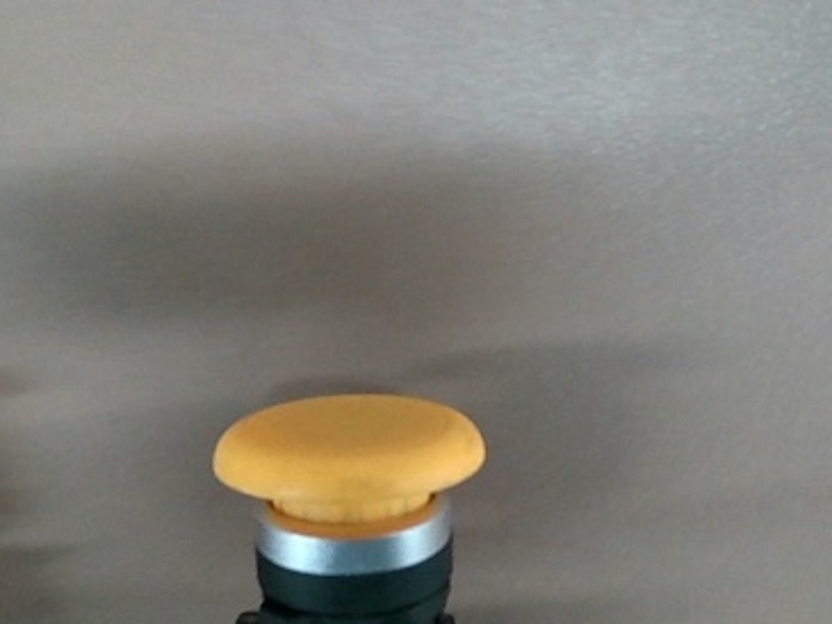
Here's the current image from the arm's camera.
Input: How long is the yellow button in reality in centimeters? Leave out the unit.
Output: 3.7
